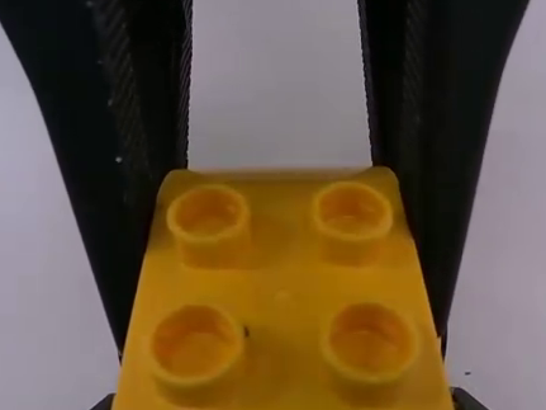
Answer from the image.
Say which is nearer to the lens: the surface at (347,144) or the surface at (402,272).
the surface at (402,272)
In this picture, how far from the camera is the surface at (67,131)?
2.3 inches
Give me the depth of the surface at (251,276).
2.6 inches
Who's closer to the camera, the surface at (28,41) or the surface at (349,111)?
the surface at (28,41)
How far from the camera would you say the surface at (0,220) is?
5.6 inches
